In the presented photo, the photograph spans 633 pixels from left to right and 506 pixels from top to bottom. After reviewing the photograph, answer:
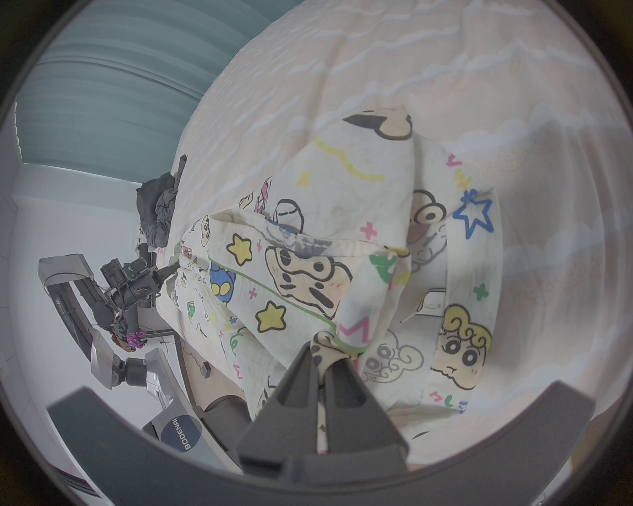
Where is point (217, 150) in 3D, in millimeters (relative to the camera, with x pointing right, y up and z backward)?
(-216, 224, -308)

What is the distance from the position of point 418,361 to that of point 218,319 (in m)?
0.181

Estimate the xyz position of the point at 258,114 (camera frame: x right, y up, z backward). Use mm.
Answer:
(-92, 221, -219)

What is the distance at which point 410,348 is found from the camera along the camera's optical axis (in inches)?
3.39

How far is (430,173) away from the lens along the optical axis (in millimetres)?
75

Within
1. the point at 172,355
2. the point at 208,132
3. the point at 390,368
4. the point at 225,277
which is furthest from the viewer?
the point at 172,355

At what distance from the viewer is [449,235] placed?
3.04 inches

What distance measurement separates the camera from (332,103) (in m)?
0.132

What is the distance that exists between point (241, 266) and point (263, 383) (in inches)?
3.46

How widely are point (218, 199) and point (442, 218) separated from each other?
297 millimetres

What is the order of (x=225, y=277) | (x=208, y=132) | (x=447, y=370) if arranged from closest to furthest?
1. (x=447, y=370)
2. (x=225, y=277)
3. (x=208, y=132)

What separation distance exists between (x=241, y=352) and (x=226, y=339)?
0.027m

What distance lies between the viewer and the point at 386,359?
93mm

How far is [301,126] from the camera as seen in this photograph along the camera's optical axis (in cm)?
13.8

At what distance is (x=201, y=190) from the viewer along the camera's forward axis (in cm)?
33.0

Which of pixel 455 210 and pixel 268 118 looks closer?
pixel 455 210

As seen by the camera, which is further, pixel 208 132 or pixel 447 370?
pixel 208 132

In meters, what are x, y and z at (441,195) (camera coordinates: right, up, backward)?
(0.065, 0.030, -0.074)

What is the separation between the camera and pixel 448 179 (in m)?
0.070

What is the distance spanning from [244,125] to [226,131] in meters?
0.091

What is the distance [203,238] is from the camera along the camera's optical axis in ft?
0.829

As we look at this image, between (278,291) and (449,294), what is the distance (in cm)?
10.2

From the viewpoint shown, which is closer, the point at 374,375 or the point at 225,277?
the point at 374,375
